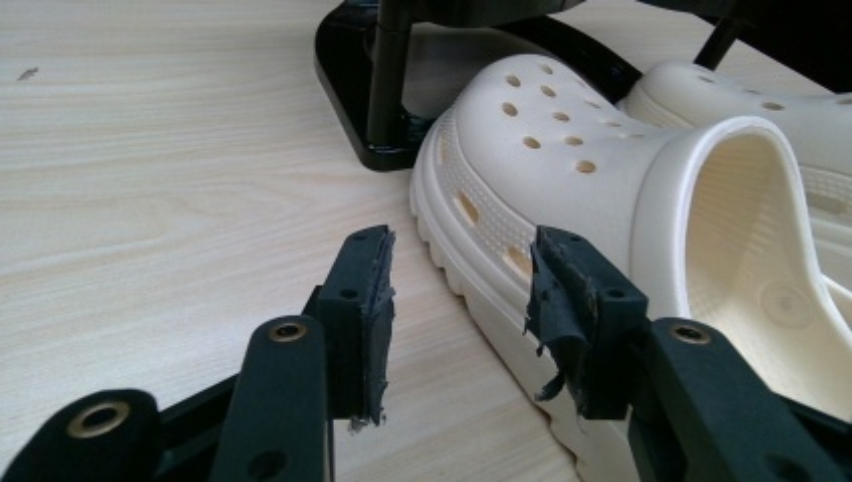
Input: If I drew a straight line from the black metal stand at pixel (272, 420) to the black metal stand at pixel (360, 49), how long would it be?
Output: 11.9 in
